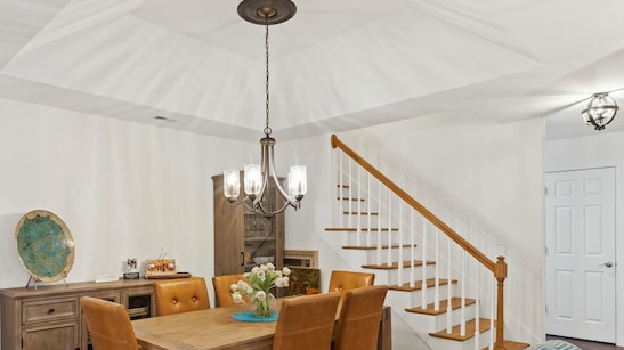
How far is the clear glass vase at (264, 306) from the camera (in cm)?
300.4
